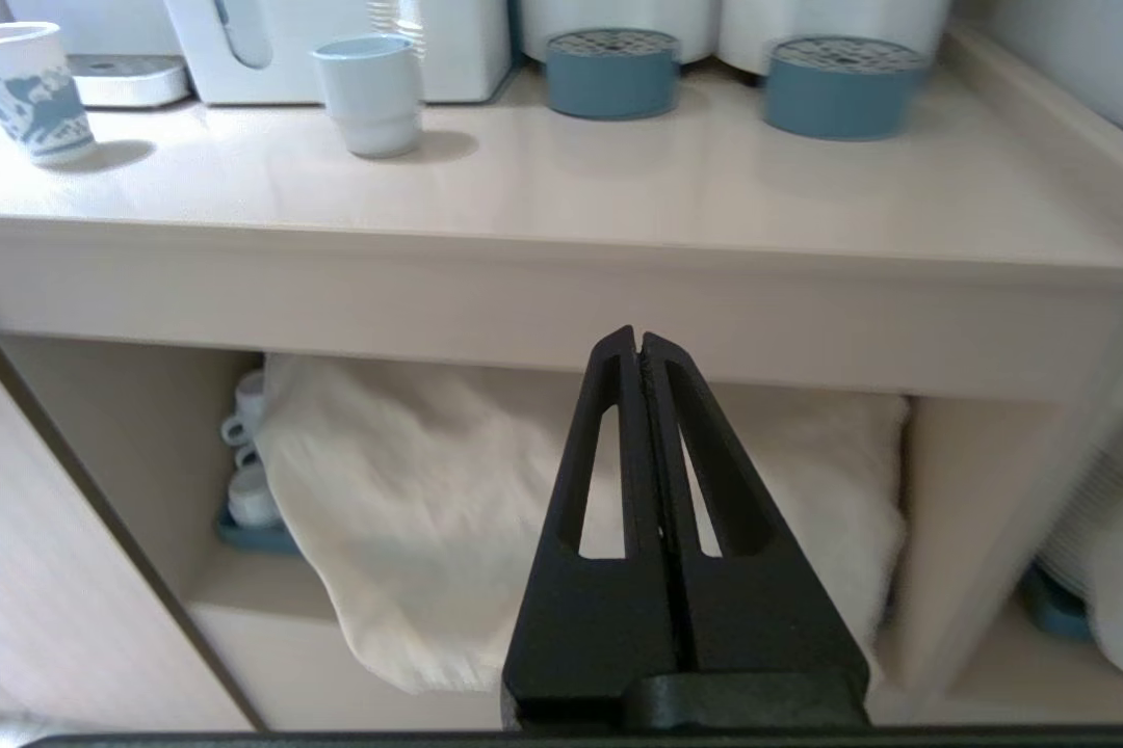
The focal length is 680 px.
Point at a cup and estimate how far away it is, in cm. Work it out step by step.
Location: (368, 71)
Edge pixels: (326, 108), (421, 84)
Size in the image = √((421 − 326)² + (108 − 84)²) = 98 px
True size ≈ 7.4 cm
Depth = focal length × true size / size in the image = 680 × 7.4 / 98 = 51.3 cm
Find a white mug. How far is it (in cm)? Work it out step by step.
Location: (239, 427)
Edge pixels: (232, 446), (262, 369)
Size in the image = √((262 − 232)² + (446 − 369)²) = 83 px
True size ≈ 10.5 cm
Depth = focal length × true size / size in the image = 680 × 10.5 / 83 = 86.0 cm
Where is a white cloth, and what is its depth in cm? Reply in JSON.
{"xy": [410, 448], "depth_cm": 76.1}
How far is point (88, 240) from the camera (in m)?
0.48
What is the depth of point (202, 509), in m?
0.83
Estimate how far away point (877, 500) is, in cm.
69.4
